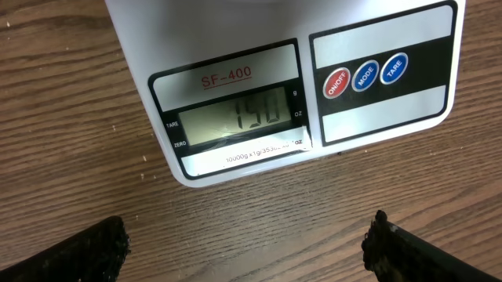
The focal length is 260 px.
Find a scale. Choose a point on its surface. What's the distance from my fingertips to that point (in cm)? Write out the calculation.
Where the fingertips would meet: at (249, 231), depth ≈ 9.5 cm
Scale: at (158, 47), depth ≈ 10.7 cm
Ahead = object depth - fingertip depth = 10.7 - 9.5 = 1.2 cm
Right of the fingertips ≈ -3.9 cm
Down from the fingertips ≈ -7.3 cm
Distance = √(ahead² + right² + down²) = √(1.2² + (-3.9)² + (-7.3)²) = 8.4 cm
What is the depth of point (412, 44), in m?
0.12
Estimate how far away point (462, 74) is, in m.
0.14
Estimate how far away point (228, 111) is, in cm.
12.1
